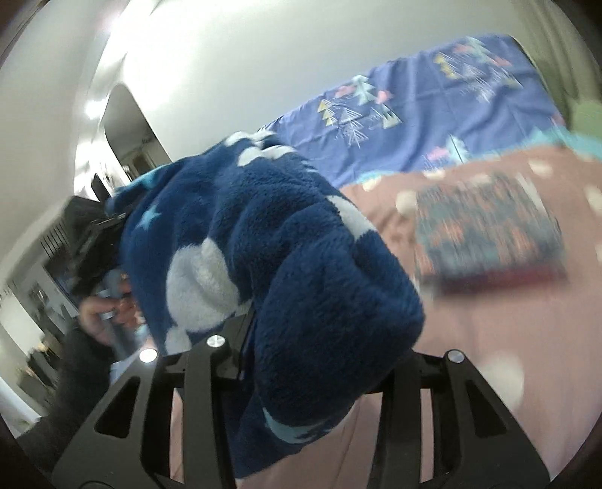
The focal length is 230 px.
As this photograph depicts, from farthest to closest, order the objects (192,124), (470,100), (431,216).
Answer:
(192,124) → (470,100) → (431,216)

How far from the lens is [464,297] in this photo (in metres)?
0.248

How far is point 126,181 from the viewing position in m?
2.427

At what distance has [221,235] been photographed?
0.309 feet

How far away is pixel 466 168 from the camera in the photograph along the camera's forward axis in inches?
21.14

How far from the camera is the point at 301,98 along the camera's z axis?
107.0 cm

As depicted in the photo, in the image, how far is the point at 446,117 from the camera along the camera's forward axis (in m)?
0.702

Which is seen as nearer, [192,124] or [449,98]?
[449,98]

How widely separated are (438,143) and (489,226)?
0.658 meters

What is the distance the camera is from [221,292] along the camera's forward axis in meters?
0.097

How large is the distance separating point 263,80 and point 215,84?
372mm

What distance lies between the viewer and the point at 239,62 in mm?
1036

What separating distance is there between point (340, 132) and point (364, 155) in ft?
0.504

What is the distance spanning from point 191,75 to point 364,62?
1136mm

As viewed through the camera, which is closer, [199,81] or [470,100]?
[470,100]

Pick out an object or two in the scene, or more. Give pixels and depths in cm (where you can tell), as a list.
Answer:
- folded patterned garment (489, 233): 24.5 cm
- dark blue fleece garment (286, 263)
- pink dotted bedspread (470, 339): 19.8 cm

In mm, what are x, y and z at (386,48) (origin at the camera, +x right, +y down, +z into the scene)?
(406, -899, 766)

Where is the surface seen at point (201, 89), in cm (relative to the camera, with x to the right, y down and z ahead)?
(-67.3, -100.1, 122.0)
